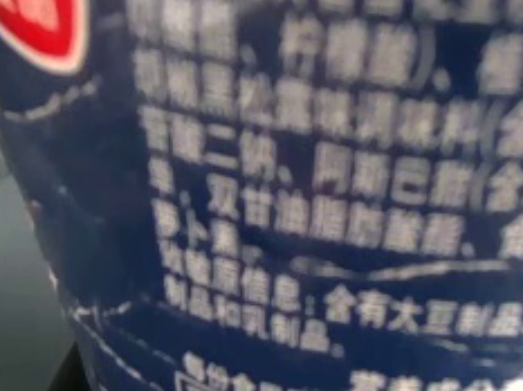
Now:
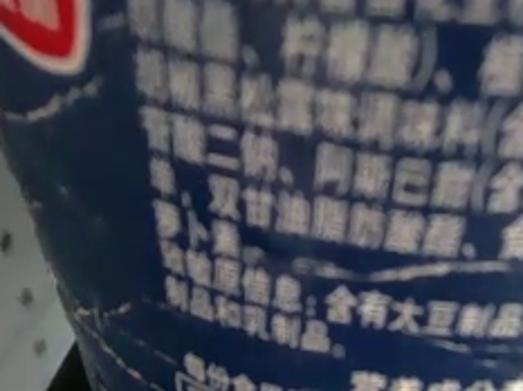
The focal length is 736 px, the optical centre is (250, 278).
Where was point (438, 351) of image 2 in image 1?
on the gripper
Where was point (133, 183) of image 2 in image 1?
on the gripper
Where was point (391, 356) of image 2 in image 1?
on the gripper
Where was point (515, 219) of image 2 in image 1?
on the gripper
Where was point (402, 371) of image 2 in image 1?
on the gripper
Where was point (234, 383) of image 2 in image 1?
on the gripper
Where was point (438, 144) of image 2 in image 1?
on the gripper
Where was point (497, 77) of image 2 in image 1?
on the gripper
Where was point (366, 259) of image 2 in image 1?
on the gripper
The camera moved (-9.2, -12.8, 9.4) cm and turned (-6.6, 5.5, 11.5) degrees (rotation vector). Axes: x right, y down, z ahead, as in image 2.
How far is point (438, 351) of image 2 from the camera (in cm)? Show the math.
Same point in image 1: it moves with the camera, so can't triangulate
Estimated depth: about 4.7 cm
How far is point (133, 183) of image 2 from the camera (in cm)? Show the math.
Same point in image 1: it moves with the camera, so can't triangulate
Estimated depth: about 4.4 cm
